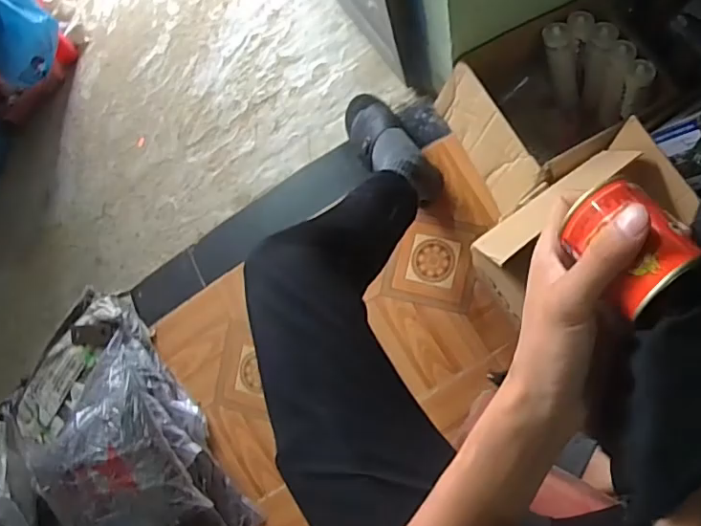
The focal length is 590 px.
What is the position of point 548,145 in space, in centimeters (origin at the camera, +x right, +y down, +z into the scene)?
(38.0, -23.2, 108.8)

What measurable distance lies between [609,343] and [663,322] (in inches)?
1.76

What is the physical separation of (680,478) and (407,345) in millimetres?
781

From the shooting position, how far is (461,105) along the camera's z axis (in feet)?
3.03

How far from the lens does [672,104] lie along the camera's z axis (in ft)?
2.74

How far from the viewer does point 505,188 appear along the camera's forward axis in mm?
902

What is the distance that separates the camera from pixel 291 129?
1251 mm

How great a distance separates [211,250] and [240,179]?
0.16m

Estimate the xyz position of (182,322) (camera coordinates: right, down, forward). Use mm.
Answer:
(-353, 116, 1169)

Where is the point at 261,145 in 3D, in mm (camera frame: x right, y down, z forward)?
(-203, -244, 1255)

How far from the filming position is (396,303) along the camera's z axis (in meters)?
1.07

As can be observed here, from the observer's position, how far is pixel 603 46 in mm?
854

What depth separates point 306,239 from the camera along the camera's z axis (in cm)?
66.1

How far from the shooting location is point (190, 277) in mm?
1170

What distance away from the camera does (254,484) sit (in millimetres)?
1089
